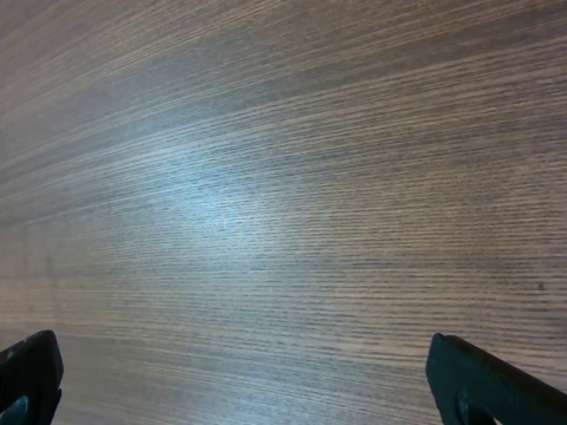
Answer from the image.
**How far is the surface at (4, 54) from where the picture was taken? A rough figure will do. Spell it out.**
fourteen inches

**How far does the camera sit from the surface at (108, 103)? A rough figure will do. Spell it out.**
eleven inches

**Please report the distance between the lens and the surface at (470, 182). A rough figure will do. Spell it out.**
seven inches

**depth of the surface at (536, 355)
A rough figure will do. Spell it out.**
seven inches

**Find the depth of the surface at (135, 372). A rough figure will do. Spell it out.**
eleven inches

